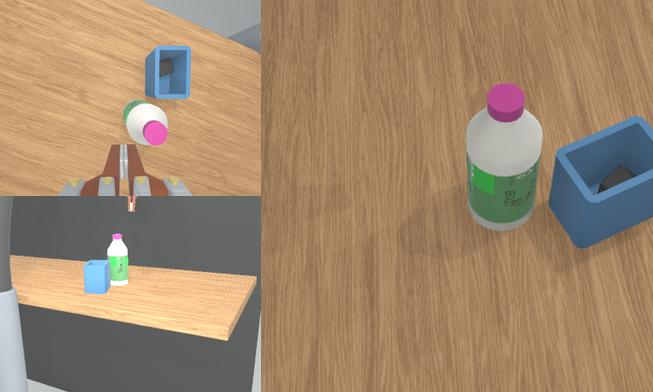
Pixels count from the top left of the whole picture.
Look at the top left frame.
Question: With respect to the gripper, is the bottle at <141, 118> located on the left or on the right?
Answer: right

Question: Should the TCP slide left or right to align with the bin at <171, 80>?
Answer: right

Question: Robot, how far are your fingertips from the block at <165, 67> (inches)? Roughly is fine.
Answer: about 9in

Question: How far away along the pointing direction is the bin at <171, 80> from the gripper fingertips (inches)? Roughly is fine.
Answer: about 9in

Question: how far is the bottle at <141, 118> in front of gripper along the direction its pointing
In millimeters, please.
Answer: about 100mm

